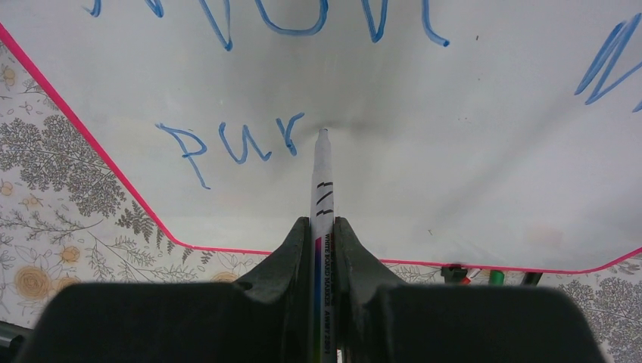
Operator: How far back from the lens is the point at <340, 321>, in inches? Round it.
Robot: approx. 4 inches
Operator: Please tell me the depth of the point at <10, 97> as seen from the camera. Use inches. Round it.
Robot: approx. 13 inches
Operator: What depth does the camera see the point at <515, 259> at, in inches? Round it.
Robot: approx. 12 inches
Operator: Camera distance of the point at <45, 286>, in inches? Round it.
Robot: approx. 14 inches
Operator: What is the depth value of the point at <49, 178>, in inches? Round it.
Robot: approx. 13 inches
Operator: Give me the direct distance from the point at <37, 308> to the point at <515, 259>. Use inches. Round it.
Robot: approx. 20 inches
